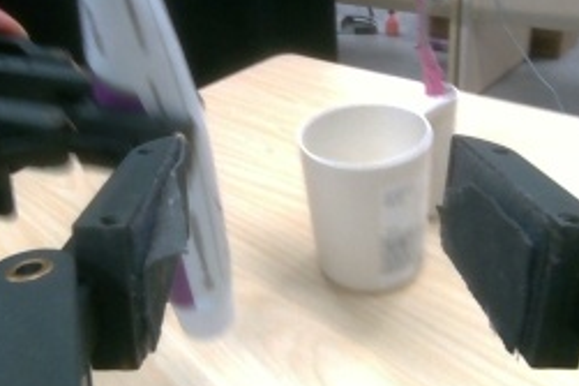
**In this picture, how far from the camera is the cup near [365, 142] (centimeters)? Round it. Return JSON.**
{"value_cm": 33}

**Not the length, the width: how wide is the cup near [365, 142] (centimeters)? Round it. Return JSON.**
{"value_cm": 7}

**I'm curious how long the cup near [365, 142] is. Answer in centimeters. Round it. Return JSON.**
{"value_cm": 11}

